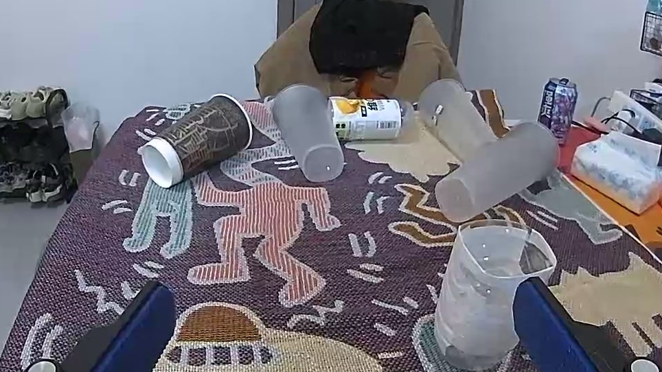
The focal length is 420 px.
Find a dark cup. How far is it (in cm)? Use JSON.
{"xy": [198, 147], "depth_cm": 50.2}
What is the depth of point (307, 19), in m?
1.214
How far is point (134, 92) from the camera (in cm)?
178.2
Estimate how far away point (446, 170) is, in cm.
58.3
